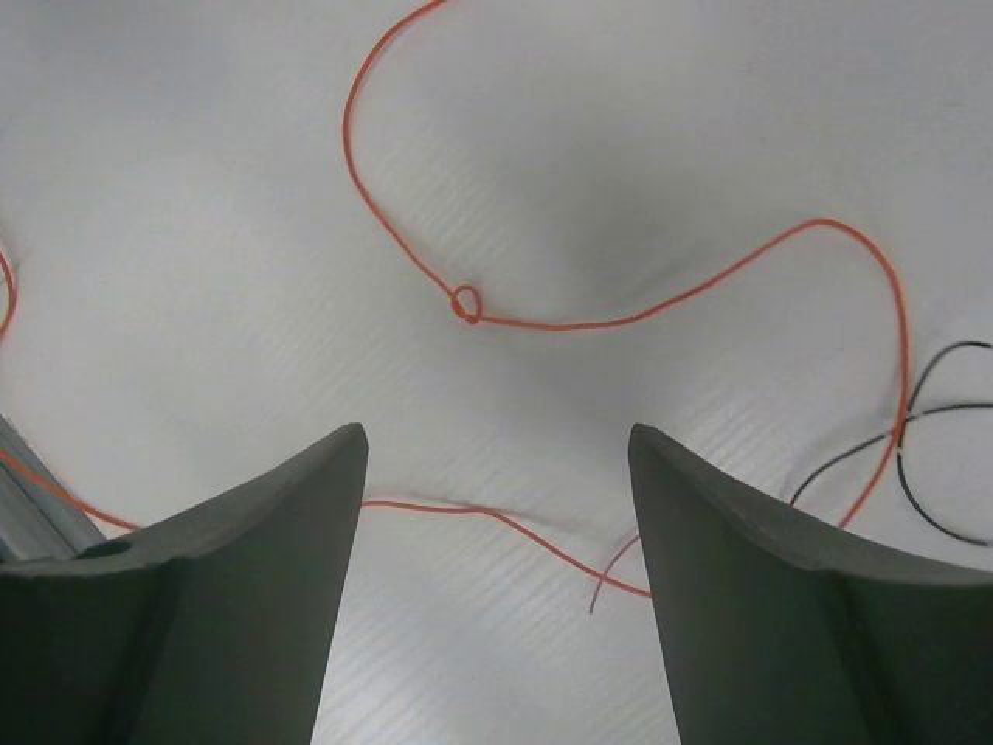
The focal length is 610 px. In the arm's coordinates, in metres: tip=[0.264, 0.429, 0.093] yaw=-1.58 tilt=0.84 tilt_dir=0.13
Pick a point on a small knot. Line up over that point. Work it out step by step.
Small knot: pixel (460, 291)
Going straight down, the gripper lands at: (538, 406)
Offset right in the image ~ -0.028 m
Offset up in the image ~ 0.043 m
Image right, in the arm's axes = (cos(yaw), sin(yaw)) = (cos(-1.58), sin(-1.58)) = (-0.009, -1.000)
Image up, in the arm's axes = (-sin(yaw), cos(yaw)) = (1.000, -0.009)
Move = offset right * image right + offset up * image up = -0.028 * (-0.009, -1.000) + 0.043 * (1.000, -0.009) = (0.043, 0.028) m
Target = tip + move = (0.264, 0.429) + (0.043, 0.028) = (0.307, 0.457) m
Distance to move = sqrt(0.043**2 + 0.028**2) = 0.051 m
Already lined up (within 0.02 m)? 0.051 >= 0.02, so no
